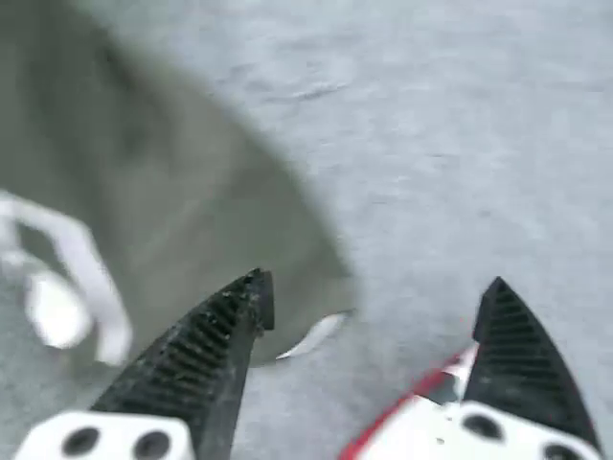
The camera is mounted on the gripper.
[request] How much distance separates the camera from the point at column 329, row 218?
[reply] roughly 9.9 inches
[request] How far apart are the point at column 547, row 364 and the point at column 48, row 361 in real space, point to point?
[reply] roughly 9.1 inches
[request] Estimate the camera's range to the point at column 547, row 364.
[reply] roughly 3.5 inches
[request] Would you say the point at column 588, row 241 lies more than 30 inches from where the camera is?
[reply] nope
